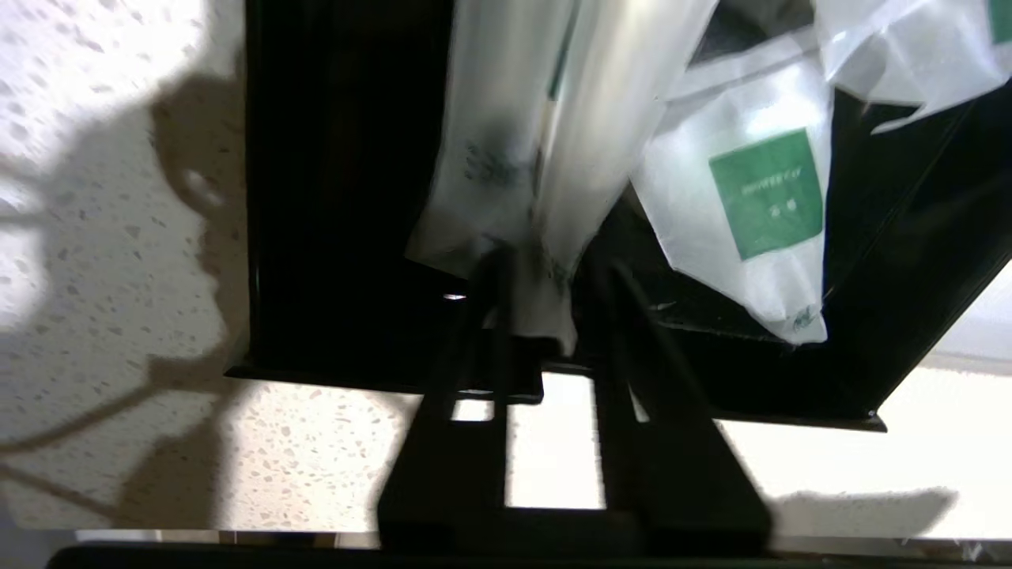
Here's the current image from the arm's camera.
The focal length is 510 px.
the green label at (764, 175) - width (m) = 0.027
